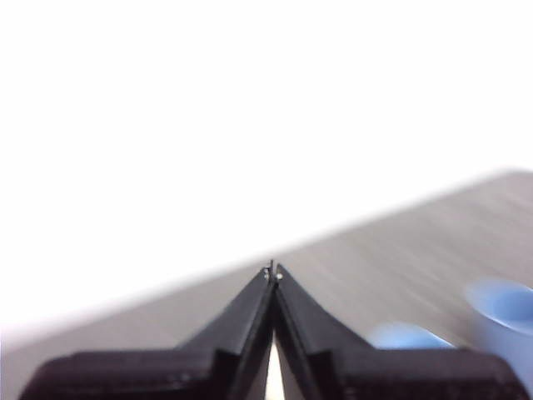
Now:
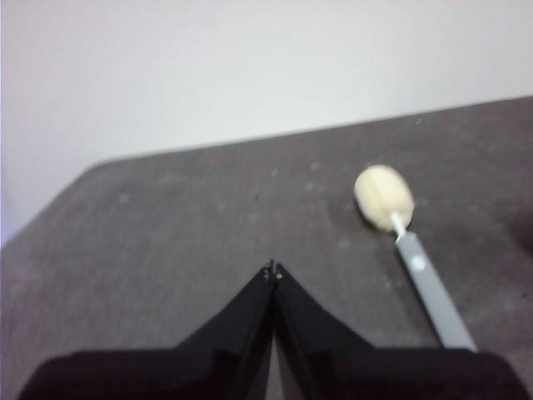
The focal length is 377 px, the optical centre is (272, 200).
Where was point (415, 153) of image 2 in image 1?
hidden
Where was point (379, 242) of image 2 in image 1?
out of view
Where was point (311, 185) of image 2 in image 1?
hidden
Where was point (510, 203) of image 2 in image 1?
hidden
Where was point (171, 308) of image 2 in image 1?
out of view
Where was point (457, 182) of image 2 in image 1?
hidden
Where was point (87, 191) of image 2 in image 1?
out of view
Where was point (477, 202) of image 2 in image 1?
hidden
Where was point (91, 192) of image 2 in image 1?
out of view
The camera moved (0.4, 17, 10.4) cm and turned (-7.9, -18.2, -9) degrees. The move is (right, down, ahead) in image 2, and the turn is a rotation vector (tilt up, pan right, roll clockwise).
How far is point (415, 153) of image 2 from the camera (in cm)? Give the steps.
Same point in image 1: hidden, so can't triangulate
Depth by eye ≈ 57.9 cm
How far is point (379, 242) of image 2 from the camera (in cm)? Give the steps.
Same point in image 1: out of view, so can't triangulate
Depth by eye ≈ 39.2 cm
